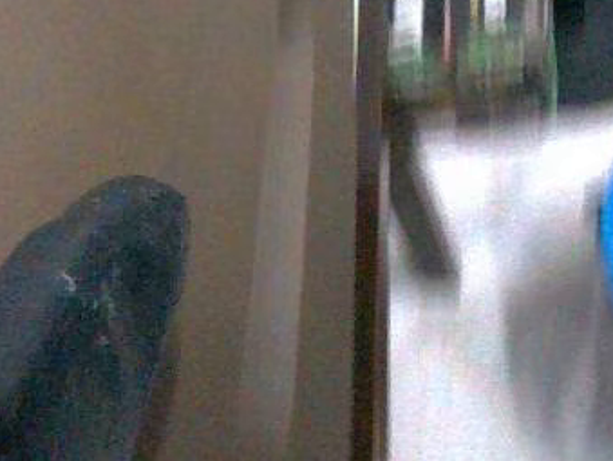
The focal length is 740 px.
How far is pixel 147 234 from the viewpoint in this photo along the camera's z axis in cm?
8.8

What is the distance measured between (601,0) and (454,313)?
1.443 ft

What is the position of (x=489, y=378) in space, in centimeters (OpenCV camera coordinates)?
(18.0, 14.6, 72.2)

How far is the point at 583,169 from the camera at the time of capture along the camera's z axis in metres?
0.790

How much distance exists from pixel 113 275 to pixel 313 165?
0.430 feet

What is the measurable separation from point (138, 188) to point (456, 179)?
0.765 meters

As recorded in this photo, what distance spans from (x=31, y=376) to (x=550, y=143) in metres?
0.819

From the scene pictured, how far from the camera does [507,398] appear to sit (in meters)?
0.709

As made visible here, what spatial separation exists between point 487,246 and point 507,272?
0.036 meters

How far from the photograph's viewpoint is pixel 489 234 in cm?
79.1

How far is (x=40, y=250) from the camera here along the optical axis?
78mm

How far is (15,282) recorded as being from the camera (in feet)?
0.238

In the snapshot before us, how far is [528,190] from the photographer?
2.622ft

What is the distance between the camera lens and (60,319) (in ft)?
0.224

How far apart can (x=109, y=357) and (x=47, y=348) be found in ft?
0.042

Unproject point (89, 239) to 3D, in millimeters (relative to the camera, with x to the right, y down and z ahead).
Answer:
(-22, 1, 79)

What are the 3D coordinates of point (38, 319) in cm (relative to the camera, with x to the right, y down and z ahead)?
(-2.3, 0.8, 6.8)

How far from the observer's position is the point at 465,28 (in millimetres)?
734
